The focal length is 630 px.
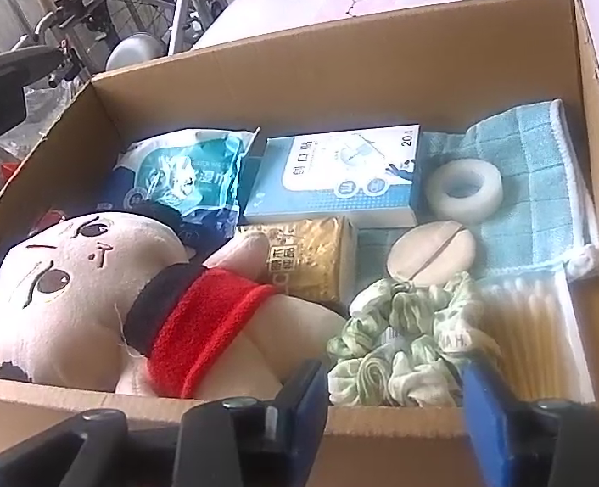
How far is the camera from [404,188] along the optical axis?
0.423 meters

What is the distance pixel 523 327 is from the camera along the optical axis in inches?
13.80

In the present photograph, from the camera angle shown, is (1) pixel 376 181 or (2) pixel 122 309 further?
(1) pixel 376 181

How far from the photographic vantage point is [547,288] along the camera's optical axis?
14.48 inches

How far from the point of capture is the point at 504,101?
0.443 m

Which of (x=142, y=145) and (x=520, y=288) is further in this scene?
(x=142, y=145)

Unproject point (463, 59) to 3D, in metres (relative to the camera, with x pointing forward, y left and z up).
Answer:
(0.431, -0.115, 0.132)

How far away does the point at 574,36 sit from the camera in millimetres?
397

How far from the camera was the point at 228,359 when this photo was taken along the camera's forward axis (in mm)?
342

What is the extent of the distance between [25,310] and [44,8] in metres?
1.551

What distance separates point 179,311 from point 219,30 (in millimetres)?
596

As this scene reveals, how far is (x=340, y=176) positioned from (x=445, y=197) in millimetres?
74

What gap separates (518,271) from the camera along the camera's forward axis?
38.4cm

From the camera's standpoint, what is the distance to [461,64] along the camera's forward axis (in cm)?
43.4

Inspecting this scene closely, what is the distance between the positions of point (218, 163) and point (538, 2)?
0.850 feet

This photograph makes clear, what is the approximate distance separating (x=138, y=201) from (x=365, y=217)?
7.09 inches

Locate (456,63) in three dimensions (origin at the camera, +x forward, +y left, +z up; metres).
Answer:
(0.434, -0.110, 0.130)

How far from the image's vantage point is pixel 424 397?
306 mm

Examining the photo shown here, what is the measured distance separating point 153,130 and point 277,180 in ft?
0.450

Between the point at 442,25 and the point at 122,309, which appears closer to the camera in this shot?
the point at 122,309

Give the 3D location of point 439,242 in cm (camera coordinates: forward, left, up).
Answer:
(40.7, -9.1, 0.1)
